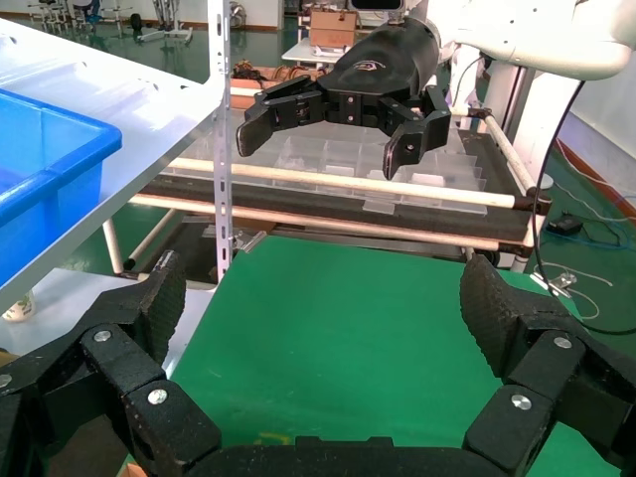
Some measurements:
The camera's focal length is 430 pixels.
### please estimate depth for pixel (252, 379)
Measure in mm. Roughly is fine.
~567 mm

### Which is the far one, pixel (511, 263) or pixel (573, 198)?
Pixel (573, 198)

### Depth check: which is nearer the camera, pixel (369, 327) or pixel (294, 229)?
Pixel (369, 327)

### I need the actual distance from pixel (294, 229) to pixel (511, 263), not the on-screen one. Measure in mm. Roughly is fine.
~525 mm

